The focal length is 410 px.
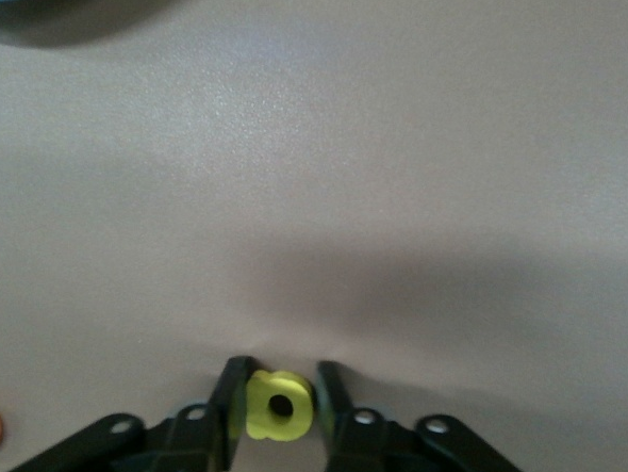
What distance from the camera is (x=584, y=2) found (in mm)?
139

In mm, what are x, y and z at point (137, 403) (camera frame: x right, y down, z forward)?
(-71, 68, 166)

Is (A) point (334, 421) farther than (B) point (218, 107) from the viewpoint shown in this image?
No

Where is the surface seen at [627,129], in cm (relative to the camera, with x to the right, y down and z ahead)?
(10.8, -3.7, 14.1)

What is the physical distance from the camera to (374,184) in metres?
0.150

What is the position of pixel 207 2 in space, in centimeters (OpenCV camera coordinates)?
(-3.9, -8.6, 15.0)

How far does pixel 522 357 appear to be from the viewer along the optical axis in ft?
0.495

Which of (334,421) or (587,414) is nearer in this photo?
(334,421)

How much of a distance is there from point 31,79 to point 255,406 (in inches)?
6.02

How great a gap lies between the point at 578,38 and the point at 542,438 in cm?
14.4

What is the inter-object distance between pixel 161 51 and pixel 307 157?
6.8 cm

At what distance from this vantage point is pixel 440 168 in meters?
0.148

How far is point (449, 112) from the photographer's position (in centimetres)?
14.6

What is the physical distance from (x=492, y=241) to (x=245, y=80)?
0.107m

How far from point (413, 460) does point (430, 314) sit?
5.8 cm

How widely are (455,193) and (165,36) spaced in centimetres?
12.2

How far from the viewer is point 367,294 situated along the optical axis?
0.505 ft

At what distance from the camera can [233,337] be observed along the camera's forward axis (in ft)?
0.525

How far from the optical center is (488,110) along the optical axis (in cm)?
14.5

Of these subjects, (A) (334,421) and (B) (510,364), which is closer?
(A) (334,421)

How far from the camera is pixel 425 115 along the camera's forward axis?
147mm
